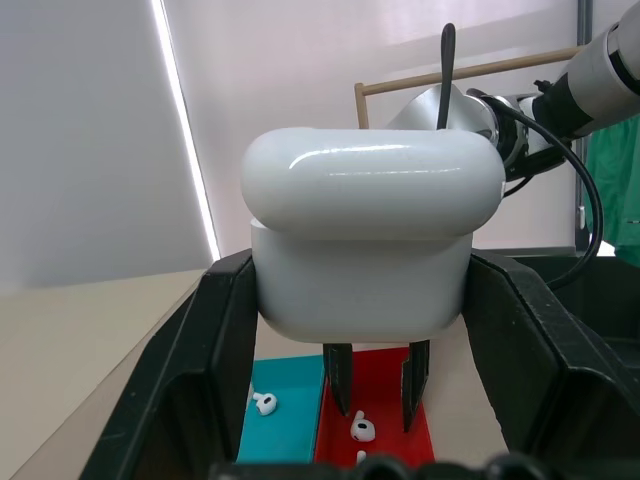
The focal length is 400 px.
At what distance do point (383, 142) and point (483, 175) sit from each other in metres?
0.020

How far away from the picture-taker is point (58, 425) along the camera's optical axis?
35.0 cm

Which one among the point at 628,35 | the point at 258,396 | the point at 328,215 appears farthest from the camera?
the point at 258,396

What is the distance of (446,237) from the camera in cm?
8.0

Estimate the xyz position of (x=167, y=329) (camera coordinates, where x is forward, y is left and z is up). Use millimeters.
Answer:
(67, 26, -15)

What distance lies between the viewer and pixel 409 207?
0.074 metres

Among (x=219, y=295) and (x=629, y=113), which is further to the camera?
(x=629, y=113)

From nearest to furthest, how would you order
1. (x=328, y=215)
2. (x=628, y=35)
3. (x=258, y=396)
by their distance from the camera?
1. (x=328, y=215)
2. (x=628, y=35)
3. (x=258, y=396)

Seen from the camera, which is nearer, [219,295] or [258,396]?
[219,295]

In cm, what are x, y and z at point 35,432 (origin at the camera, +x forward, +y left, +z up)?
(34.6, 25.3, -17.0)

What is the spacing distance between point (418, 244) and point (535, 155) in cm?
29.5

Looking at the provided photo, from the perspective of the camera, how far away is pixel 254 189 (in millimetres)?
75

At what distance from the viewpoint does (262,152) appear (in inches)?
2.95

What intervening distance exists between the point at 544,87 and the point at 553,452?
1.151 ft

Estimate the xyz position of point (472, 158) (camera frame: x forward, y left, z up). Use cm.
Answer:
(7.3, -2.8, 1.5)

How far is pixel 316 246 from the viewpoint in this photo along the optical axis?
8.6 cm

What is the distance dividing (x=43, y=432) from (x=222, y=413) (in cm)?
38.7

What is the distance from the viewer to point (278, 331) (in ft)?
0.311

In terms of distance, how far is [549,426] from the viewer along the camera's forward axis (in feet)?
0.207

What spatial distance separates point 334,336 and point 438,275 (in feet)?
0.094

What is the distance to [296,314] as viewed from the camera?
9.2 centimetres
